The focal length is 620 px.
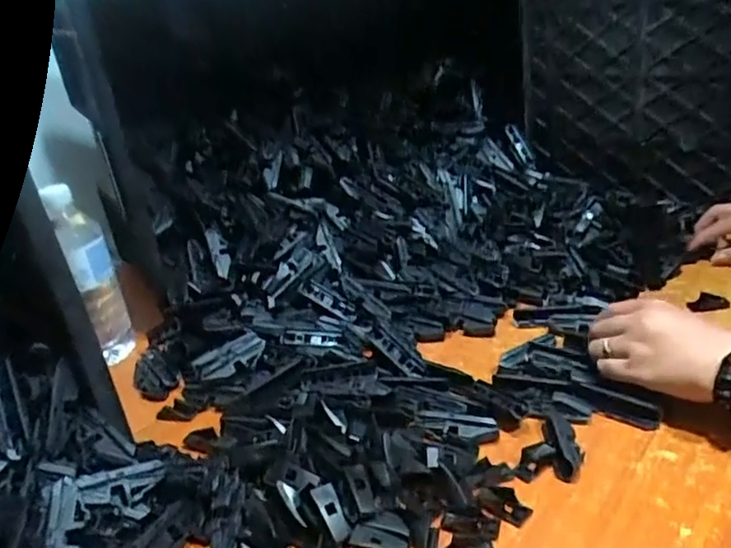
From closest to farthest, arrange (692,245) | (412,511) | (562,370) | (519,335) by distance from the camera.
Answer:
1. (412,511)
2. (562,370)
3. (519,335)
4. (692,245)

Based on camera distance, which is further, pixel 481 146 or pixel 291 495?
pixel 481 146

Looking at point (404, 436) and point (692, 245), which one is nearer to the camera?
point (404, 436)

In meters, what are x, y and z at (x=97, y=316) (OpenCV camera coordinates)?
(-0.315, 0.050, 0.731)

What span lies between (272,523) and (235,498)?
0.040m

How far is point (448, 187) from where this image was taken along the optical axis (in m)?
0.888

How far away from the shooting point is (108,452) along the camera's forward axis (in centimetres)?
45.5

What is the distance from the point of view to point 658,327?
1.699ft

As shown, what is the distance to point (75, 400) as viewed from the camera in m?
0.468

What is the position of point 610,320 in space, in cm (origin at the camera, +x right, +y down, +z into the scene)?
(22.4, 4.3, 56.8)

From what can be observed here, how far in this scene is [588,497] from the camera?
1.537ft

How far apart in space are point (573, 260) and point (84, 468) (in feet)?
1.874

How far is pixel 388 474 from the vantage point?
0.485m

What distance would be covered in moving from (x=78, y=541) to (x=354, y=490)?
0.187m

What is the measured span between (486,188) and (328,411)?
1.665 ft

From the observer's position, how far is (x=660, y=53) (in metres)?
0.898

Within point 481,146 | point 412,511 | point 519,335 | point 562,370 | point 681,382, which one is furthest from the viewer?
point 481,146

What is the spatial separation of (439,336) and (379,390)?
14.9 cm

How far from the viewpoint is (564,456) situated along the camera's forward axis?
48.1 cm

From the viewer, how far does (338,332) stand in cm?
67.9

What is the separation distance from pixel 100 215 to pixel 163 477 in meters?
0.662

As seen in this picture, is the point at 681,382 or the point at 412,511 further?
the point at 681,382

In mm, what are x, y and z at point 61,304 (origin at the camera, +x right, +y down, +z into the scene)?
(-218, 21, 444)
